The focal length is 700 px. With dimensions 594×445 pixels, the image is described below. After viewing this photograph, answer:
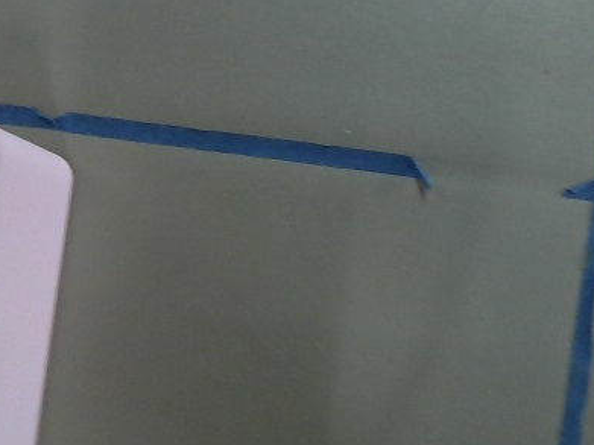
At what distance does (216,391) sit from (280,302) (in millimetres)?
51

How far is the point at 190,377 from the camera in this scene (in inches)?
13.36

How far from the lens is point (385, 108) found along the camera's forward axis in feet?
1.09

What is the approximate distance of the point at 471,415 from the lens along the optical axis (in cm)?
33.0

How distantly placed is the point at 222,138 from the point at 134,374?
0.393 feet

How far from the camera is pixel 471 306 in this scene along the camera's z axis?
330 mm

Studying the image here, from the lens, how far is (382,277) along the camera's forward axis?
1.092 ft

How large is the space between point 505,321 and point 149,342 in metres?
0.17

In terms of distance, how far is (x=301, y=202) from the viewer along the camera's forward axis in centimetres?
33.6

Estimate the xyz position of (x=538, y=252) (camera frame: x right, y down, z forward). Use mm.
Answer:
(114, 14, 328)

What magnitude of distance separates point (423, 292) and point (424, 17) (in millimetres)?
132

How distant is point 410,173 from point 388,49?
61 mm

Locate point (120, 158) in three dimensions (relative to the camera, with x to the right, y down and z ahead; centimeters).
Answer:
(-8.5, -3.1, 34.2)

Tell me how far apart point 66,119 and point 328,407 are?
0.615 ft

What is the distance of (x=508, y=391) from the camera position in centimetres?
32.8

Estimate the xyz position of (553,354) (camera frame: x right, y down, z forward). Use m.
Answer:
(0.120, 0.062, 0.327)

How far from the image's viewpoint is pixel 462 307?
0.33m

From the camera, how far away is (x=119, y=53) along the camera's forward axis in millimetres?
342
